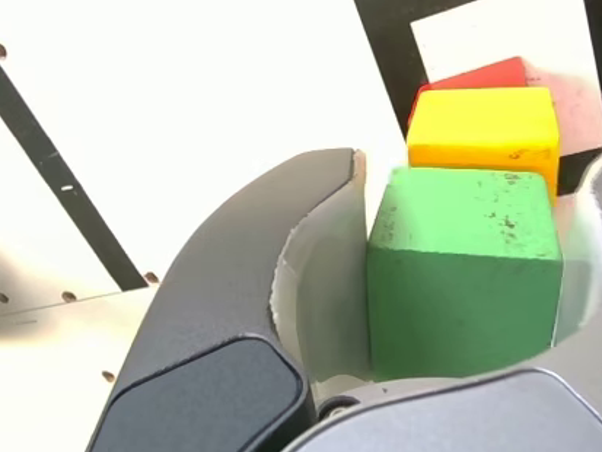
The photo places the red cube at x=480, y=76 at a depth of 21 cm.
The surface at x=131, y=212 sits 31 cm from the camera.
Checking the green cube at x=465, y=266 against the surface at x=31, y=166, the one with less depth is the green cube at x=465, y=266.
